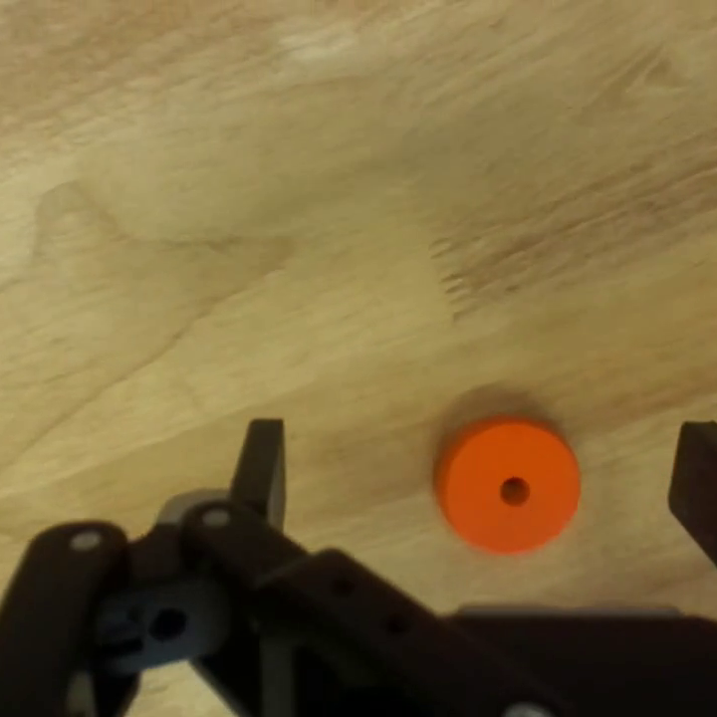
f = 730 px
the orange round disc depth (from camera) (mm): 194
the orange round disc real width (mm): 36
